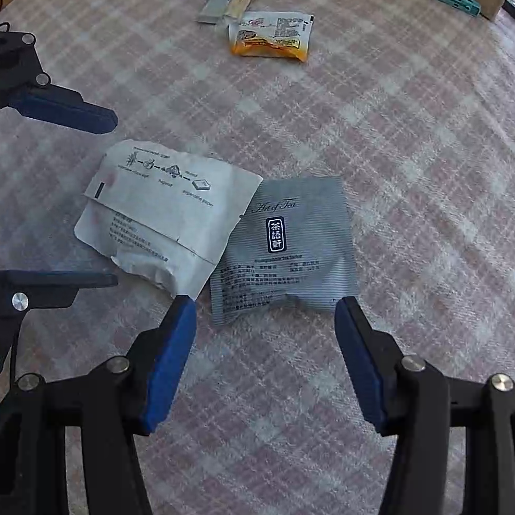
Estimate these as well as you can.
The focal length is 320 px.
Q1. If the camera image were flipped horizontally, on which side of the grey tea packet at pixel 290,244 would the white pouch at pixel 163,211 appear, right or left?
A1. right

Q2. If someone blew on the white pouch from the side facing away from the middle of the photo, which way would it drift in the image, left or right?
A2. right

